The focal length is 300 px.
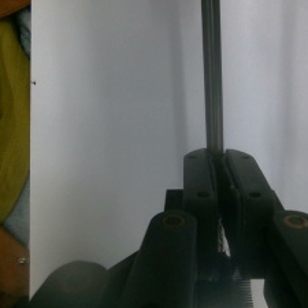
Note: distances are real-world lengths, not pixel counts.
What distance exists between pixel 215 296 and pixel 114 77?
125 mm

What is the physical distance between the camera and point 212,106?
95 mm

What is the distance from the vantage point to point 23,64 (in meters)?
0.249

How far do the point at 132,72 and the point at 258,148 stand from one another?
0.262 ft

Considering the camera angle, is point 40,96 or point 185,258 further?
point 40,96

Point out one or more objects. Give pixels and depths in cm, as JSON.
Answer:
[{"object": "rod", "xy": [212, 74], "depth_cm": 9.4}]

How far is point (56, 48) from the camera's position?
0.172 meters

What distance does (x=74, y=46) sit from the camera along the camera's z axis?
0.170 meters

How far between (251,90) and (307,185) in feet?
0.192

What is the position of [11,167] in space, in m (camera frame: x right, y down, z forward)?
(-0.111, 0.011, 0.249)

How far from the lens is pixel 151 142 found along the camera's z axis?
0.165 metres

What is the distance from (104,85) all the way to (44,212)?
0.081m

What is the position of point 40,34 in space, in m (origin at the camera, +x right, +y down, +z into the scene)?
(-0.062, -0.066, 0.173)

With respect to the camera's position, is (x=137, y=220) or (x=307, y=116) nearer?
(x=307, y=116)

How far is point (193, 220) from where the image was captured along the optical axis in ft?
0.214

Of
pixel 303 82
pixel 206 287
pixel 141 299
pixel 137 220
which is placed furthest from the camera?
pixel 137 220

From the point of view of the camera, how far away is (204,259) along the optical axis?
0.072 metres

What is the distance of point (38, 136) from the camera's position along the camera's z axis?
0.581 ft
